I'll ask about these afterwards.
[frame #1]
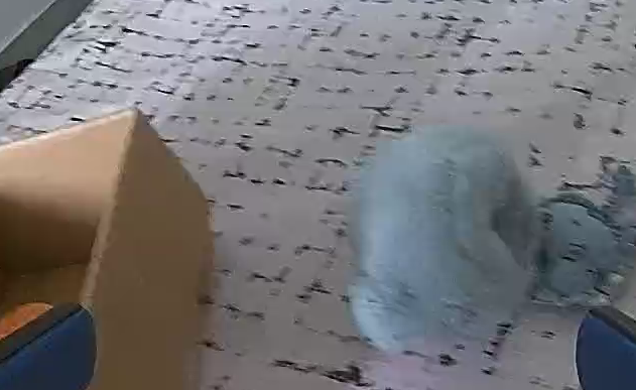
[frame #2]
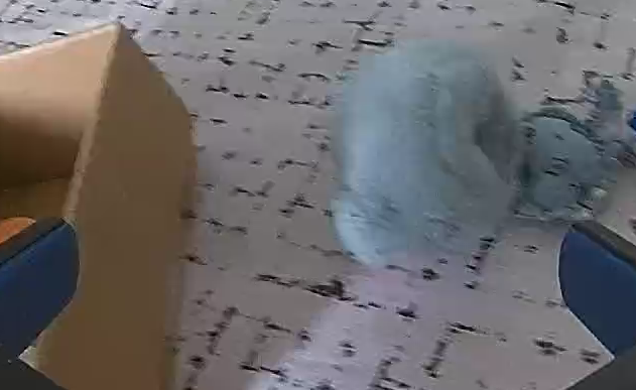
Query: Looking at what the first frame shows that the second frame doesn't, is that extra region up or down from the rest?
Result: up
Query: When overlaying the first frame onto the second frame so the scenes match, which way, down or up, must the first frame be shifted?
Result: up
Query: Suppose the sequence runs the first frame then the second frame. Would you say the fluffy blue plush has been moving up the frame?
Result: yes
